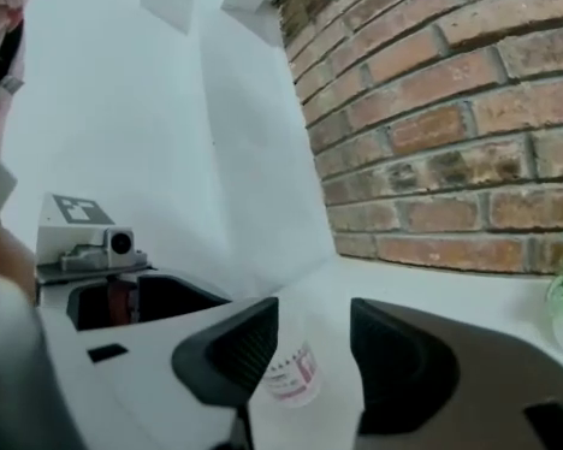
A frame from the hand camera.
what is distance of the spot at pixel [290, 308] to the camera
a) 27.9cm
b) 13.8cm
a
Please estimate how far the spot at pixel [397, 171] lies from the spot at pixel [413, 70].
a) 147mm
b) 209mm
a
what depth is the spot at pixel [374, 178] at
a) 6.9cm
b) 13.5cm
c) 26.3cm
c
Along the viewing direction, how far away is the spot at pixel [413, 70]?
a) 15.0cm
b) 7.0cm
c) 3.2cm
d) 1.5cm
a
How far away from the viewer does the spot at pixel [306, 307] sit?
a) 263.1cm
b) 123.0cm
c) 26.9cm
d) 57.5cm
c
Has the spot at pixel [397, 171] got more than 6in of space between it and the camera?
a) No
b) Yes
b
